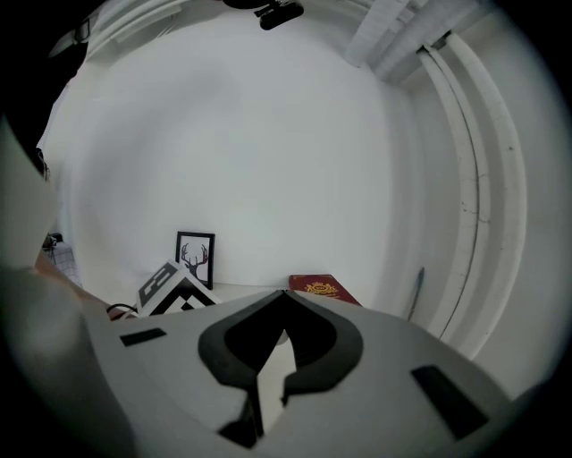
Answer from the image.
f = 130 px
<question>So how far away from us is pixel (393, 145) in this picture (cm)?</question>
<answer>52.4 cm</answer>
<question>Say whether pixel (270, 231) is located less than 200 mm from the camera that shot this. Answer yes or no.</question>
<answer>no</answer>
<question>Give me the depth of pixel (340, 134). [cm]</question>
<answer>48.8 cm</answer>
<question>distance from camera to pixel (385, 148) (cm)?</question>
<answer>52.0 cm</answer>
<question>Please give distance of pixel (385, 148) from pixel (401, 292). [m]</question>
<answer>0.800 m</answer>
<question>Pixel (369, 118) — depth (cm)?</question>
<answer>49.6 cm</answer>
